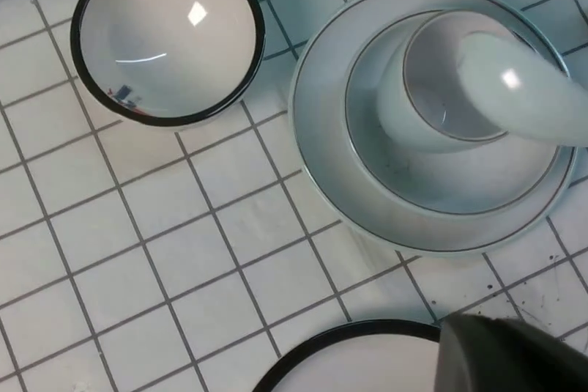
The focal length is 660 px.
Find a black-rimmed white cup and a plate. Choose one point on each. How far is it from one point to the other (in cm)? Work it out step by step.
Black-rimmed white cup: at (168, 22), depth ≈ 41.3 cm
Plate: at (416, 232), depth ≈ 39.8 cm
Offset in the image plane ≈ 19.9 cm
Depth offset = 41.3 - 39.8 = 1.5 cm
Total distance = sqrt(offset in the image plane^2 + depth offset^2) = sqrt(19.9^2 + 1.5^2) = 20.0 cm
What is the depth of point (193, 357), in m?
0.39
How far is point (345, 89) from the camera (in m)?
0.38
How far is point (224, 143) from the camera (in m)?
0.42
